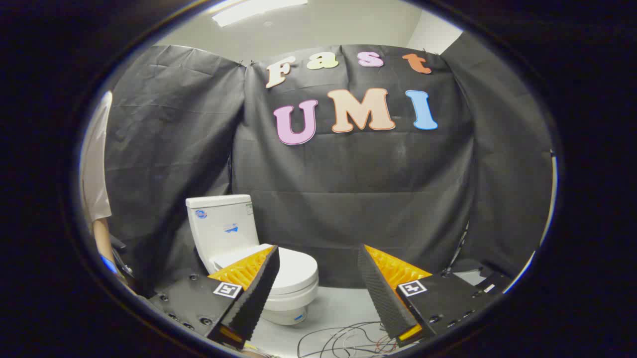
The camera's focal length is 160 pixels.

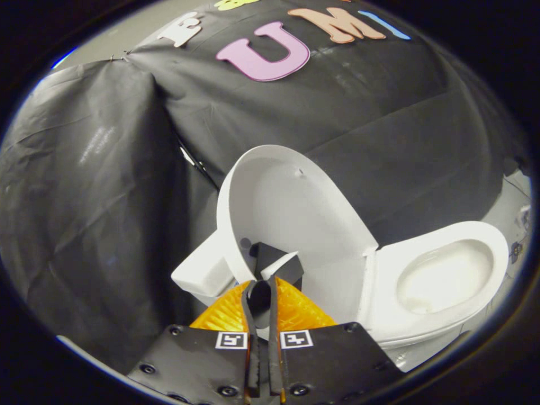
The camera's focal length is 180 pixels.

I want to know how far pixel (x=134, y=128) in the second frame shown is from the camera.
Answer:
~40.3 centimetres.
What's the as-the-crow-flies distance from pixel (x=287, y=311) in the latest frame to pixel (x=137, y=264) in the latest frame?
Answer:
~40.0 centimetres.
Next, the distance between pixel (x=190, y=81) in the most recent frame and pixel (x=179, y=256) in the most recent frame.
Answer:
~72.3 centimetres.
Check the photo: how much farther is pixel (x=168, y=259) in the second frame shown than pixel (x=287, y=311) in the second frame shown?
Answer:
~32.3 centimetres.
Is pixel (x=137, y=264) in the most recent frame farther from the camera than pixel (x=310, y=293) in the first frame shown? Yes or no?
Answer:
No.
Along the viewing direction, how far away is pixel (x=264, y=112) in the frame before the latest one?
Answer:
~93.2 centimetres.
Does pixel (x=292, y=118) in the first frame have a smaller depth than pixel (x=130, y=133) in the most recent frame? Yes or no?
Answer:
No.
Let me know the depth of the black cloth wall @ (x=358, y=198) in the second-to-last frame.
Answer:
~83.4 centimetres.
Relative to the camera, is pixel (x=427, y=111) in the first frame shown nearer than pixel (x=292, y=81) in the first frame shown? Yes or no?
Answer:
Yes.
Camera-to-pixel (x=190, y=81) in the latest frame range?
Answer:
~51.4 centimetres.
